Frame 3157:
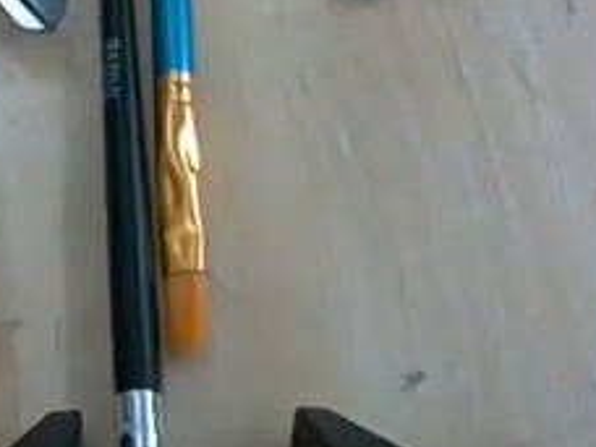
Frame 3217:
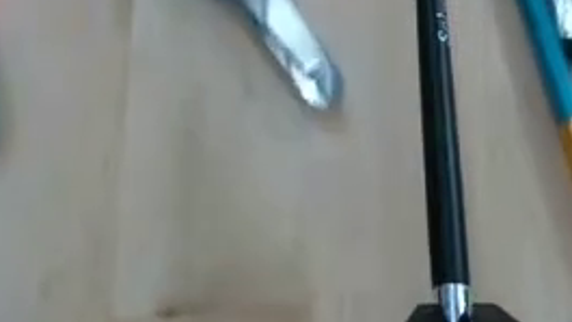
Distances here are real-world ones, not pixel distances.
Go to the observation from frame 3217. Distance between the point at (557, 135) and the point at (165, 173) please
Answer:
Approximately 9.4 cm.
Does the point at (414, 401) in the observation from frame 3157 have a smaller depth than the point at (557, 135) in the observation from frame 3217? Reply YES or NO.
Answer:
YES.
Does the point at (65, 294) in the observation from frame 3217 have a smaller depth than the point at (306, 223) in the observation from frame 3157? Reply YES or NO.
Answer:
NO.
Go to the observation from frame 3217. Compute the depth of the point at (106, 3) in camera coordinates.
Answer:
Approximately 20.4 cm.
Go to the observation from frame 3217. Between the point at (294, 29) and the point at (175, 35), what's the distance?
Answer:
Approximately 3.2 cm.
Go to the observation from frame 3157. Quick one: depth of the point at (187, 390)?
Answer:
Approximately 11.5 cm.
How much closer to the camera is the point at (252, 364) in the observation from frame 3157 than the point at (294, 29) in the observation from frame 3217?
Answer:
6.6 cm.
